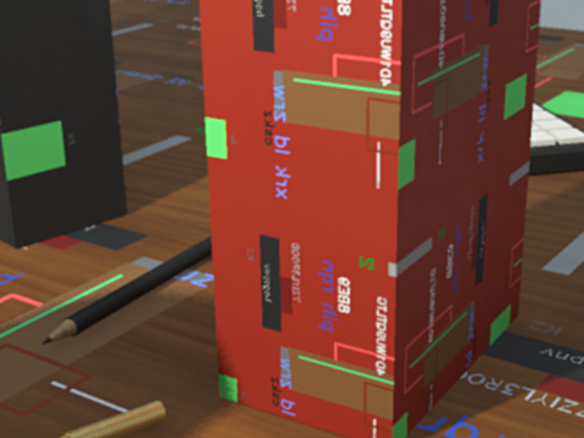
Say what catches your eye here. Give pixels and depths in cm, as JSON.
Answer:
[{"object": "pen", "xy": [131, 291], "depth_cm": 41.9}]

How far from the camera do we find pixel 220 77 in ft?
1.015

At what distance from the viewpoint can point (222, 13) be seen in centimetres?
30.2

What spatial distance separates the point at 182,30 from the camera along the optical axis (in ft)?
3.123

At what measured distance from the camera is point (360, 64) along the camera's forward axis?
28.3cm

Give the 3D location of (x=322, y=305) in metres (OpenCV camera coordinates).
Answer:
(0.009, 0.026, 0.316)

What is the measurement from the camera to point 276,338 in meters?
0.330

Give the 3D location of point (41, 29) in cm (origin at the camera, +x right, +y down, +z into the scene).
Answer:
(-10.9, -8.2, 45.9)

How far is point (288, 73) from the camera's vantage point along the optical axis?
0.971ft

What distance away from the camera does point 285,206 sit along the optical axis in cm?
31.2

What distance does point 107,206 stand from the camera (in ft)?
1.662
